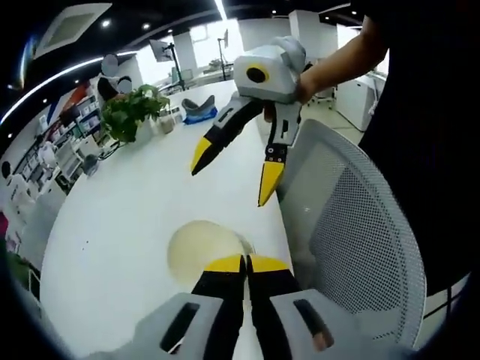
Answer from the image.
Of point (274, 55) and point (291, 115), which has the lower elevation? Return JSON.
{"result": "point (291, 115)"}
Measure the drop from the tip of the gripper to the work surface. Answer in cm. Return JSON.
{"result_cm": 16.0}
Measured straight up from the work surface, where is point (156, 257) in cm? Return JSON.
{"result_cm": 0.0}
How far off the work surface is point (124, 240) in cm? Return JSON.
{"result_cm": 0.0}
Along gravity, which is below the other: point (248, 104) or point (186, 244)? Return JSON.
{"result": "point (186, 244)"}
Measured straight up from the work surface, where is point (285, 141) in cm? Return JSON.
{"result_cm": 18.8}
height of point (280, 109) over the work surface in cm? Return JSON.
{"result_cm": 21.1}
